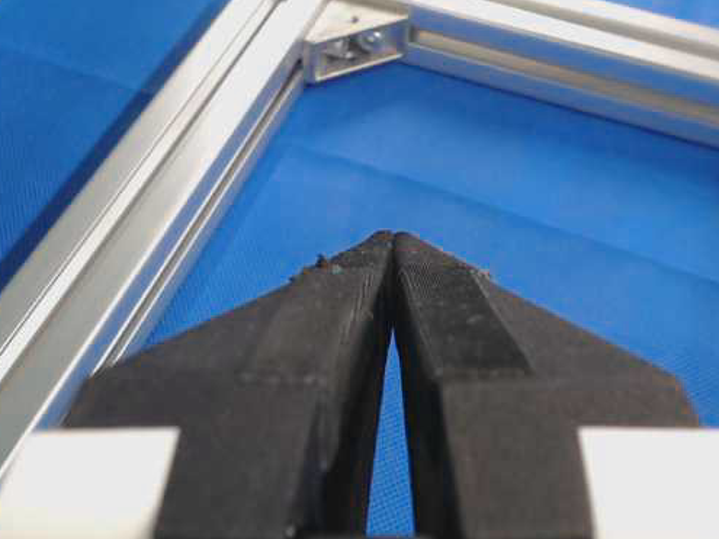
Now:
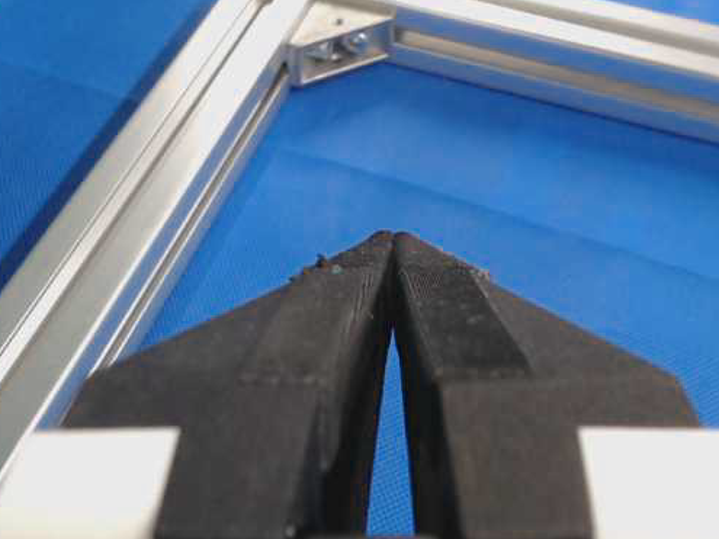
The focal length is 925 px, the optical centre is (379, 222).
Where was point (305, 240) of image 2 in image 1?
[314, 239]
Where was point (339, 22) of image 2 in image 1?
[354, 20]
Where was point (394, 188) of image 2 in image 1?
[404, 187]
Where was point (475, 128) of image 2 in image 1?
[487, 129]
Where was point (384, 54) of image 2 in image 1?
[398, 53]
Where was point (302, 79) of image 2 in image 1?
[317, 76]
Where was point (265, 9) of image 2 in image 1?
[280, 6]
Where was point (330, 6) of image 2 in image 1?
[346, 4]
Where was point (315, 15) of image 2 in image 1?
[331, 13]
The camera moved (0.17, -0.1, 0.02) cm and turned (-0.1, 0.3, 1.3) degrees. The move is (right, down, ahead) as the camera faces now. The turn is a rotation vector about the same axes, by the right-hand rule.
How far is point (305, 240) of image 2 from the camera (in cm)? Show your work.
In image 1: (314, 239)
Lens distortion: small
Corrected for the turn = (314, 239) rotated by (0.1, -0.3, -1.3) degrees = (310, 239)
Parallax in x = 310 − 305 = 5 px, too small to triangulate
Depth by eye ≈ 28.9 cm
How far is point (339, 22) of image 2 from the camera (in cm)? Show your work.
In image 1: (354, 20)
Lens distortion: small
Corrected for the turn = (354, 20) rotated by (0.1, -0.3, -1.3) degrees = (345, 19)
Parallax in x = 345 − 339 = 6 px, too small to triangulate
Depth by eye ≈ 32.7 cm
